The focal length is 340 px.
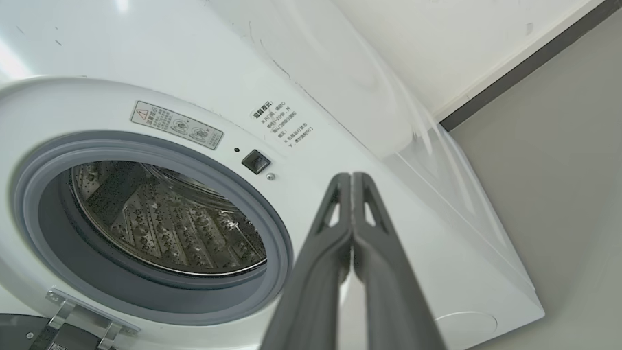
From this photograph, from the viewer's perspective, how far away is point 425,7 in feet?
2.560

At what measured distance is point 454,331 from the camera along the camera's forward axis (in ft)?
1.637

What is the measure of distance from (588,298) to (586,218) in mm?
139

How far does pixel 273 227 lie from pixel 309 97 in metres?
0.183

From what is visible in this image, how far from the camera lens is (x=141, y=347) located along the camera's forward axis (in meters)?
0.601

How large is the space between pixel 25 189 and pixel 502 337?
27.33 inches

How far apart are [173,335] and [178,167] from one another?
356 millimetres

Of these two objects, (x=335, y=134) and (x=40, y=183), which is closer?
(x=335, y=134)

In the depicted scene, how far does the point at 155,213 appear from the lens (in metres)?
0.787

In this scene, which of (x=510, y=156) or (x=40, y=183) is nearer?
(x=40, y=183)

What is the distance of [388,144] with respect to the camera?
382 millimetres

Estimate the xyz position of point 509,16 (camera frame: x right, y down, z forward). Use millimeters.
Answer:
(484, -390, 761)

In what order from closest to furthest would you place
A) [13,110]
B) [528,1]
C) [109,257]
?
1. [13,110]
2. [109,257]
3. [528,1]

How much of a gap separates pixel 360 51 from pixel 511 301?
1.573ft

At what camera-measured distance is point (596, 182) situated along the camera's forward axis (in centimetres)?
54.3

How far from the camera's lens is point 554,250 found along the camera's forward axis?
0.538 meters

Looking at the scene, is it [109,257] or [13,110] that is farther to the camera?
[109,257]

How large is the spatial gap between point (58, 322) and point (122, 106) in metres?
0.388

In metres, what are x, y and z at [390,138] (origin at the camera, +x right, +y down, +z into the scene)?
(0.096, -0.044, 0.402)

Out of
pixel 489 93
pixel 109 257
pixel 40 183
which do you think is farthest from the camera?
pixel 489 93

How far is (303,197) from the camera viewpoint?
383 millimetres

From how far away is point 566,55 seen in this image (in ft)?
2.520

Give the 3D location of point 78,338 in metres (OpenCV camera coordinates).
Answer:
(-0.343, 0.242, 0.533)
